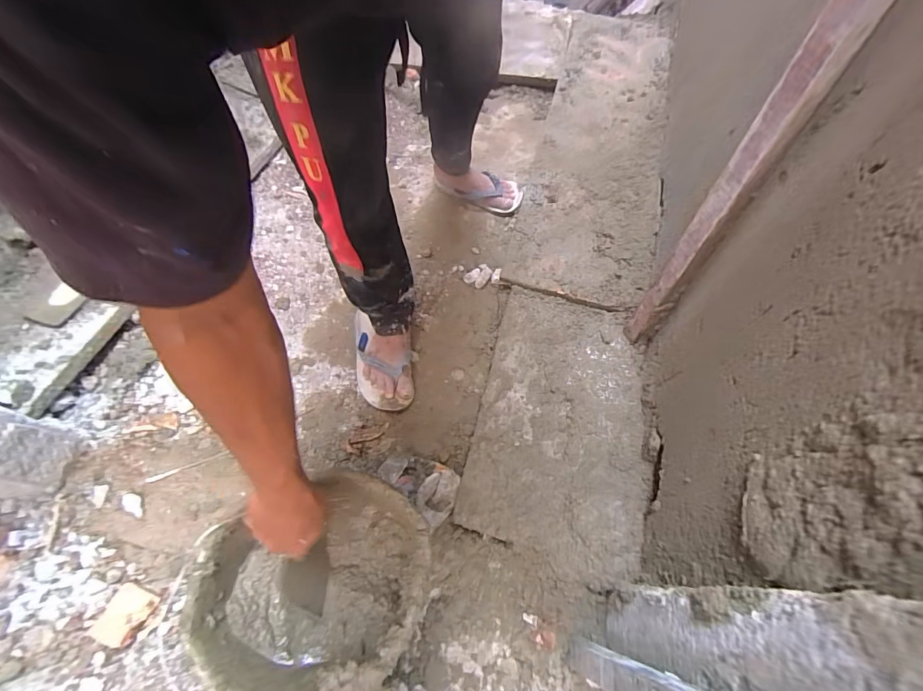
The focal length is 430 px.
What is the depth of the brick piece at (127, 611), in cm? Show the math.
Edges: (144, 588), (103, 645)
True size ≈ 11.5 cm
Apparent size = √((144 - 103)² + (645 - 588)²) = 70 px
Distance = focal length × true size / apparent size = 430 × 11.5 / 70 = 70.6 cm
